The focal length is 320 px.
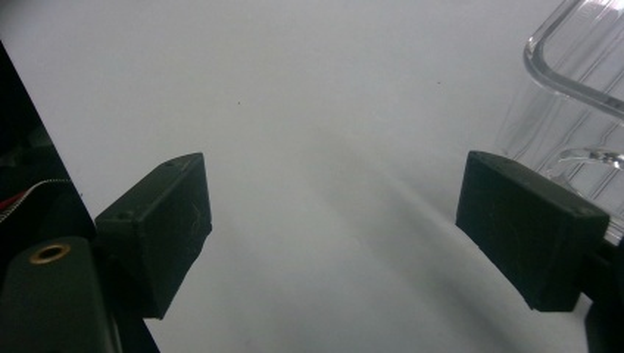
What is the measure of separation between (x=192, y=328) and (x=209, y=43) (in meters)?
0.18

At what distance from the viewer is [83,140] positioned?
8.79 inches

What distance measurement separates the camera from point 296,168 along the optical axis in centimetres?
16.4

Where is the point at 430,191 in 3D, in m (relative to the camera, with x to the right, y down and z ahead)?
(0.052, 0.007, 0.139)

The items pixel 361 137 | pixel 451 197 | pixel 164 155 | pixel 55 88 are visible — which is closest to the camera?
pixel 451 197

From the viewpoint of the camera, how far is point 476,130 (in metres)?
0.14

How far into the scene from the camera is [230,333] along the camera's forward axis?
143 mm

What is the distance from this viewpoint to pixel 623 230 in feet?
0.36

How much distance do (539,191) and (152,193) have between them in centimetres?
8.9

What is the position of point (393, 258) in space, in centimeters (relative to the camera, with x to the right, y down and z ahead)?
(3.4, 3.4, 13.4)

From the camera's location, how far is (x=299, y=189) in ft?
0.52

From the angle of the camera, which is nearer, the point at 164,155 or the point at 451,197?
the point at 451,197

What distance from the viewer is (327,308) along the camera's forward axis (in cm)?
13.5

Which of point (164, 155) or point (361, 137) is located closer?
point (361, 137)

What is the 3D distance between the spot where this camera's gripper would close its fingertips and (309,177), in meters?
0.05

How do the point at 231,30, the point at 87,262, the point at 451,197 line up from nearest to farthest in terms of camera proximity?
the point at 87,262
the point at 451,197
the point at 231,30

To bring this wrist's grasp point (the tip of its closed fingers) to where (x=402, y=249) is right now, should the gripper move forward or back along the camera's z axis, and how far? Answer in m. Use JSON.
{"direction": "forward", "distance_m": 0.022}

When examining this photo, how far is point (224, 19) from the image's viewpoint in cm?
22.6

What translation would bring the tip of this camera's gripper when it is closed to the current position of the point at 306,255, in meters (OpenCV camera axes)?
(-0.011, 0.029, 0.034)

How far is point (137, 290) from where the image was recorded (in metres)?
0.07

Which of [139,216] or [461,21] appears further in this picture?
[461,21]

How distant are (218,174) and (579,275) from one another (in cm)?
15.6

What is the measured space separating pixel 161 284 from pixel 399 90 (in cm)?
13.8

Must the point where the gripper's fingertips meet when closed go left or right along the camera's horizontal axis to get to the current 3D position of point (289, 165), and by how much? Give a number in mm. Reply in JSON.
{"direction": "left", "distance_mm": 20}

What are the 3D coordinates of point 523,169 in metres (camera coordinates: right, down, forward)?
(0.055, -0.002, 0.083)

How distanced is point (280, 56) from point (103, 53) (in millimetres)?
161

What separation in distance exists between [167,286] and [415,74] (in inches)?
5.78
